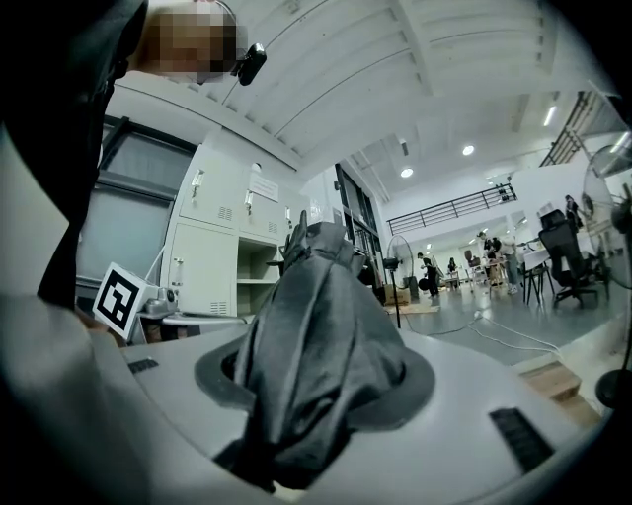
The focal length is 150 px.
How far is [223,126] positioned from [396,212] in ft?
21.367

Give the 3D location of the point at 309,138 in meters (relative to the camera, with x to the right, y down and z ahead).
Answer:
(-0.090, -1.480, 1.705)

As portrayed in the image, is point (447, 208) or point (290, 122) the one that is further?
point (447, 208)

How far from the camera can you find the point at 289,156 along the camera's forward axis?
1.840 metres

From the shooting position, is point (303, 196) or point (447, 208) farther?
point (447, 208)

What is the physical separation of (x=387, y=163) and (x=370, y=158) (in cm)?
67.7

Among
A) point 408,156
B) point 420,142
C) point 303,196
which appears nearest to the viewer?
point 303,196

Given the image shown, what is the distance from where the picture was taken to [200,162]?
587 millimetres

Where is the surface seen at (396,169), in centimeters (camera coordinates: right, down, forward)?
(293.6, -298.1, 470.2)

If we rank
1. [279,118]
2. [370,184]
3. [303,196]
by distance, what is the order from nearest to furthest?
1. [303,196]
2. [279,118]
3. [370,184]

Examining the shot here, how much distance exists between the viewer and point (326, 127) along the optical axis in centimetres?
154.5

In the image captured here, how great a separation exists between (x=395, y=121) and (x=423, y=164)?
14.395ft

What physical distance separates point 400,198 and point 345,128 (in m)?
5.508

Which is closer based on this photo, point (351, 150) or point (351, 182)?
point (351, 150)

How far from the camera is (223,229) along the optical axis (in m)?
0.641

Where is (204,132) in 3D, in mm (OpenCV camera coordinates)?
(-1075, -1136, 1010)

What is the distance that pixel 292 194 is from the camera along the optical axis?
1104 millimetres

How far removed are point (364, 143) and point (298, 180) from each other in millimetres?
1010

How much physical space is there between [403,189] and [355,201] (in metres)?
2.700

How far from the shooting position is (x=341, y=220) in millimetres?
2715

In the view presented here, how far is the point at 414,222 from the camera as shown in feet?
17.805

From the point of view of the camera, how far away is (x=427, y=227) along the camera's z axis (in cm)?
504.4

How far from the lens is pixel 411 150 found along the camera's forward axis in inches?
146.81
